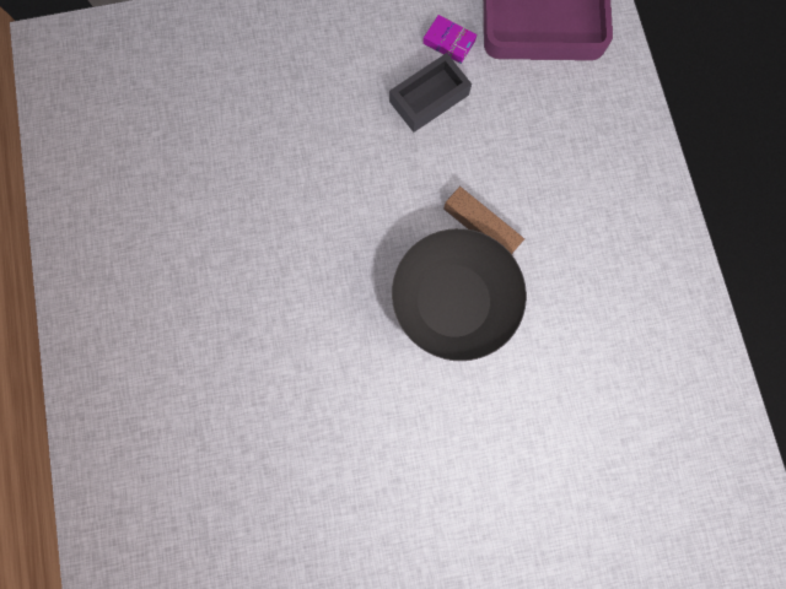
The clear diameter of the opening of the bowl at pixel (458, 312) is 16 centimetres.
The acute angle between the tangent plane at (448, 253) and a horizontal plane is 50°.
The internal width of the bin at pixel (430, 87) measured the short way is 4 centimetres.
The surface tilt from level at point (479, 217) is 1°.
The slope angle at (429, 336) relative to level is 49°.
